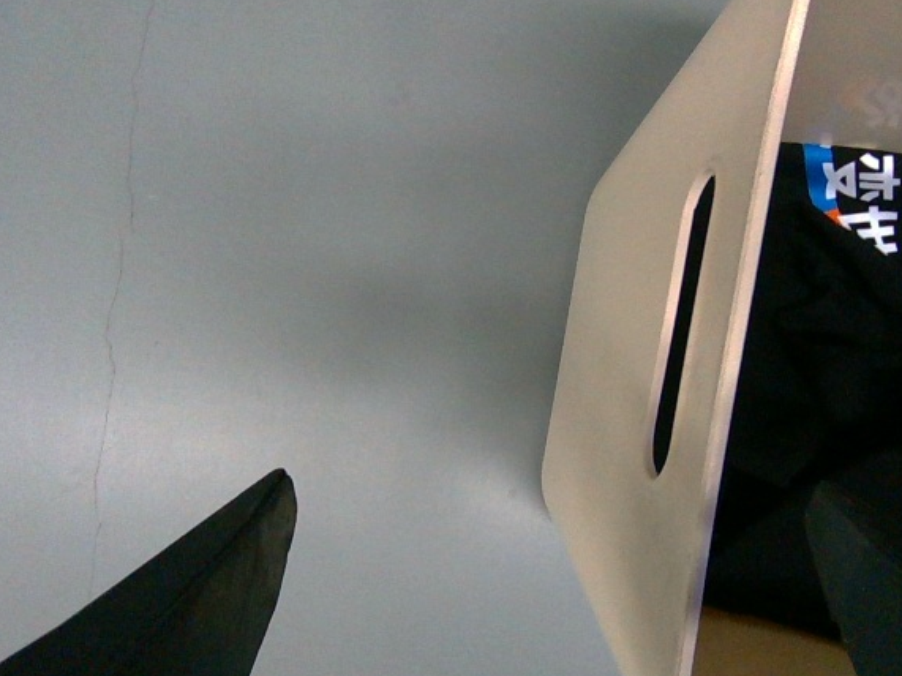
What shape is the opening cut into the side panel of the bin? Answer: It is a long, narrow slot with rounded ends.
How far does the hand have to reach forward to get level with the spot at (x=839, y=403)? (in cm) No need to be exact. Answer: ~18 centimetres
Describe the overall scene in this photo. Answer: An open container with a pale, thin-walled side stands on a smooth grey surface that has a fine crack running along it. Dark fabric with a patch of printed characters lies inside the container. Two dark gripper fingers reach in from the bottom corners of the view.
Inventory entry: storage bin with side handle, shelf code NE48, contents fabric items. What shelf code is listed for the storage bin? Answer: The listed shelf code is NE48.
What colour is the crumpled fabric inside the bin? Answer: Mostly black
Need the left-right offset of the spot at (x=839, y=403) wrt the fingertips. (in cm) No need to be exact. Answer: right: 16 centimetres
